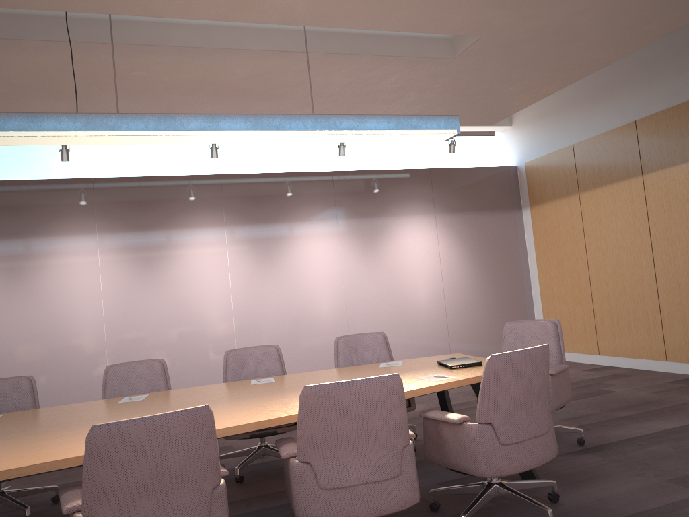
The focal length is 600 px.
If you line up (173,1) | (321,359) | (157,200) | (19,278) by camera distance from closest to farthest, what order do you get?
(173,1) < (19,278) < (157,200) < (321,359)

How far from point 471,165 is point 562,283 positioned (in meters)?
2.35

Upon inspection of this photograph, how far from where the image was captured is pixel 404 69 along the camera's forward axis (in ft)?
16.0

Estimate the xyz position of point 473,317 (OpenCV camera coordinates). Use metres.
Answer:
(1.93, 0.88, 8.95)

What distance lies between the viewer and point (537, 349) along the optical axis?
3.16 m

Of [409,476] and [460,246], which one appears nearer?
[409,476]

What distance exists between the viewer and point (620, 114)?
7454 mm

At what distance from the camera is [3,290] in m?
6.88

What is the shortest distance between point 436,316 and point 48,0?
21.7ft

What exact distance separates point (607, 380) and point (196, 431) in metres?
5.94

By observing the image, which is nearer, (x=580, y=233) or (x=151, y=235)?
(x=151, y=235)

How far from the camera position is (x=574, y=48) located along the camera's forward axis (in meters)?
4.80

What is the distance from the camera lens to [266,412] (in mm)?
3157

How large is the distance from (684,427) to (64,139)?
494 centimetres

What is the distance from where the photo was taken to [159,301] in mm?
7447

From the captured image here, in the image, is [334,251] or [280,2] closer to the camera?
[280,2]

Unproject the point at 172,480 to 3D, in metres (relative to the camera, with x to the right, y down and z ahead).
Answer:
(-0.67, 0.87, 2.34)

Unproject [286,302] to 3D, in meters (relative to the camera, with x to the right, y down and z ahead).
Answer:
(-0.77, 0.59, 8.00)

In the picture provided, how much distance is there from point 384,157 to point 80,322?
4.81 meters

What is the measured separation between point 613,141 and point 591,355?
2.91 meters

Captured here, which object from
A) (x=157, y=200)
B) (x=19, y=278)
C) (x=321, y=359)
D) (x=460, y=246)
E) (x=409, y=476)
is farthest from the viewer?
(x=460, y=246)

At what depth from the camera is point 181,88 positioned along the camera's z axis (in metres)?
4.79

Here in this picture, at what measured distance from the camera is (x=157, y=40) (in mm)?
3971
